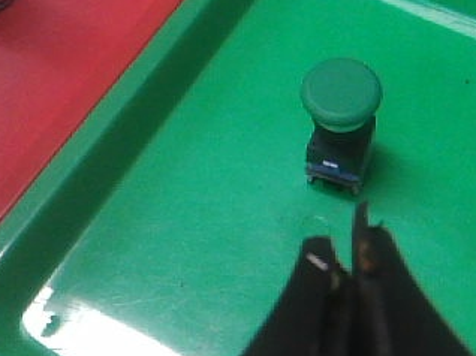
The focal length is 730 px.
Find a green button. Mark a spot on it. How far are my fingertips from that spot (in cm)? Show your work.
Where the fingertips would meet: pixel (354, 292), depth: about 11.7 cm
Green button: pixel (342, 91), depth: about 34.0 cm
Ahead = object depth - fingertip depth = 34.0 - 11.7 = 22.3 cm
Right of the fingertips: about 0.0 cm
Down from the fingertips: about -3.1 cm
Total distance = sqrt(ahead^2 + right^2 + down^2) = sqrt(22.3^2 + 0.0^2 + (-3.1)^2) = 22.5 cm
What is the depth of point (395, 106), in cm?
42.5
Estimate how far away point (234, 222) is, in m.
0.384
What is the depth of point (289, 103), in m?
0.425
